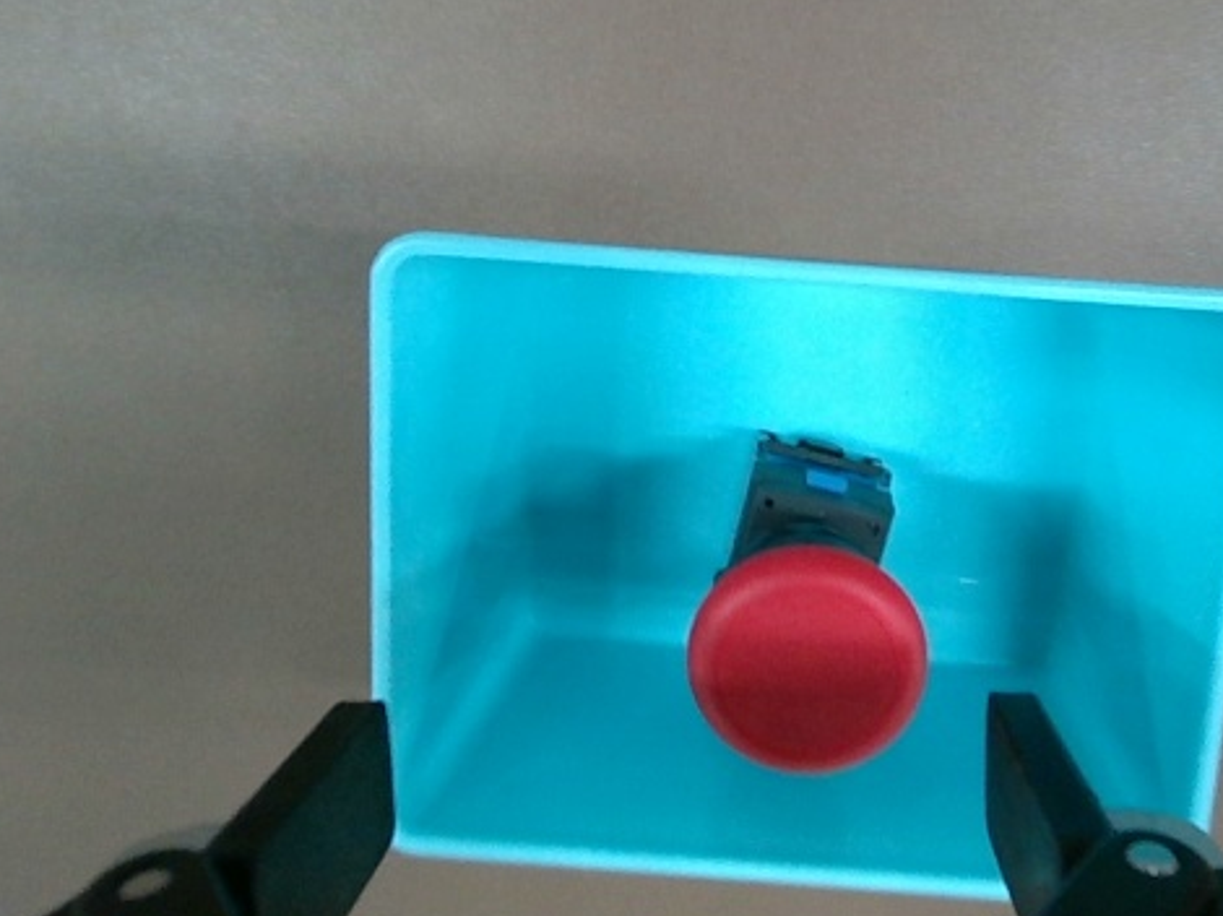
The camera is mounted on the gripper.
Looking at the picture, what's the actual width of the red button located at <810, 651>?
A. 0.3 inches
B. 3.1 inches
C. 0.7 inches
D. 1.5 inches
D
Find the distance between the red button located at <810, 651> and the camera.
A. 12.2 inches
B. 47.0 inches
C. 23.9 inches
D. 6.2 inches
D
